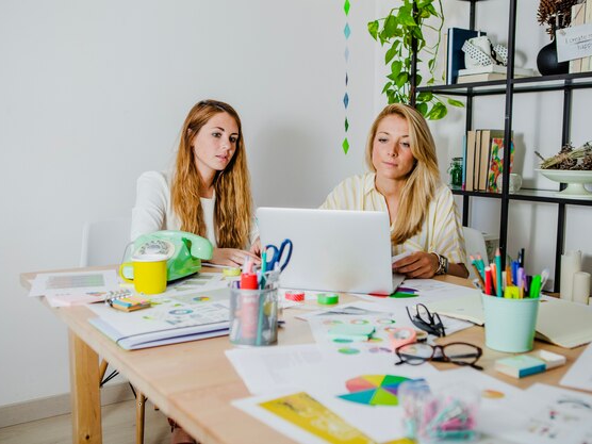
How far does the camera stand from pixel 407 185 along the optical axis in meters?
2.08

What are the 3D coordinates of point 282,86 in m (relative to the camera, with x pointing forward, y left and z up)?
(2.99, 0.07, 0.66)

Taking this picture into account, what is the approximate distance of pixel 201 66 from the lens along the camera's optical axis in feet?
8.98

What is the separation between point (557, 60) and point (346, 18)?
1.23 metres

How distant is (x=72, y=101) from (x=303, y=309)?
1576 millimetres

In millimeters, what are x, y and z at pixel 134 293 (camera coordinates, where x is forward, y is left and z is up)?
(1446, 382, -169)

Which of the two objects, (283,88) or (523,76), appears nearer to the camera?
(523,76)

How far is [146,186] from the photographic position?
218 centimetres

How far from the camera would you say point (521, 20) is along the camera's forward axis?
8.91ft

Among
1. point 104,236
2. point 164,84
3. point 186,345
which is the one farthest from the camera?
point 164,84

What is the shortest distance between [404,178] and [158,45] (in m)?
1.23

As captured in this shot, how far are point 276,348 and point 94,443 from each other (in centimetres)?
75

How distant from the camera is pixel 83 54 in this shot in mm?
2432

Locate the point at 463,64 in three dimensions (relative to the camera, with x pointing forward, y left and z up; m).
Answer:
(2.74, -0.76, 0.71)

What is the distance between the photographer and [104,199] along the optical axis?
255cm

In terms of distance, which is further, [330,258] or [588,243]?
[588,243]

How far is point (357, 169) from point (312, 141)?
342 mm

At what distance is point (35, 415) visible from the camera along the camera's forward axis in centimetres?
245

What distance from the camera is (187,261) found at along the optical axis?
1612 mm

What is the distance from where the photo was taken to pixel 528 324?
1042 mm

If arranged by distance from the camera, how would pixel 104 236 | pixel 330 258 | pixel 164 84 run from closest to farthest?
pixel 330 258 → pixel 104 236 → pixel 164 84

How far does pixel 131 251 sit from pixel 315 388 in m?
0.95
